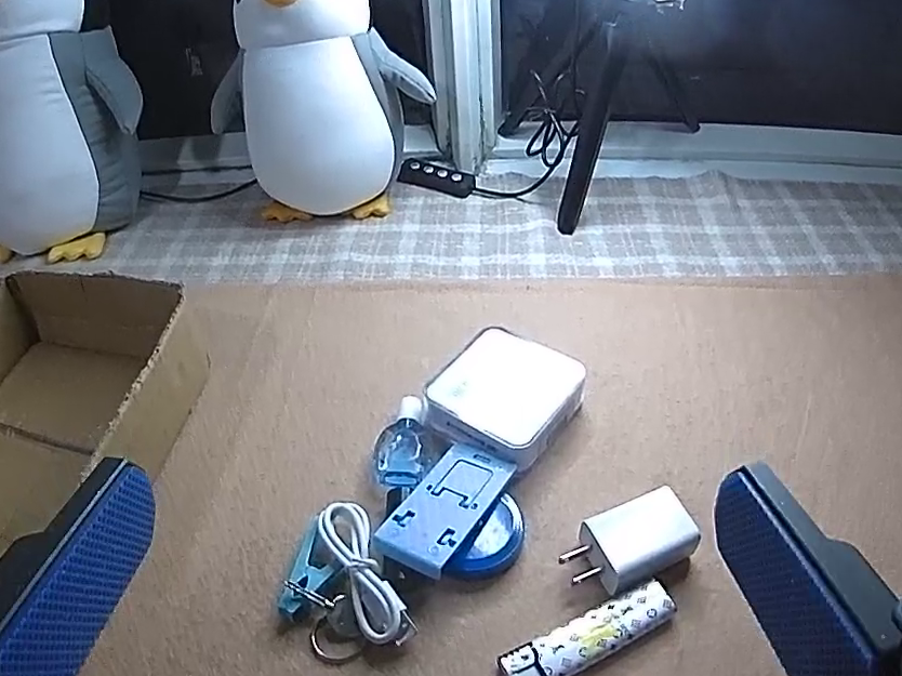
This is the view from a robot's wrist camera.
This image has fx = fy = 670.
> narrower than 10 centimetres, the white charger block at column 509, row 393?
yes
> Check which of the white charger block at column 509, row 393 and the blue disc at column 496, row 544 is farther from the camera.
The white charger block is further.
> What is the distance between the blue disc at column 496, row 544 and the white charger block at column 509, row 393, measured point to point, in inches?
Approximately 3.4 inches.
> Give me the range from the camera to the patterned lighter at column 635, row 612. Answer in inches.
Approximately 10.2 inches.
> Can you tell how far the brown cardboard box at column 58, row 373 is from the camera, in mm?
The camera is 403 millimetres from the brown cardboard box at column 58, row 373.
